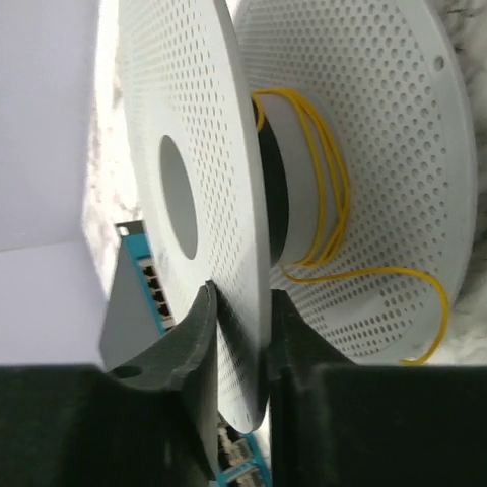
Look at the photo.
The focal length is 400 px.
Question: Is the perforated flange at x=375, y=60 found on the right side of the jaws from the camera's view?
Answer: Yep.

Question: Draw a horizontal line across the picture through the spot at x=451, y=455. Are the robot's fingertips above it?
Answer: Yep.

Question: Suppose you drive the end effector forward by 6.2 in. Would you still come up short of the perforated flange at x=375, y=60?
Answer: Nope.

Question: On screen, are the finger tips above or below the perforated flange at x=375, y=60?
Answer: Below.

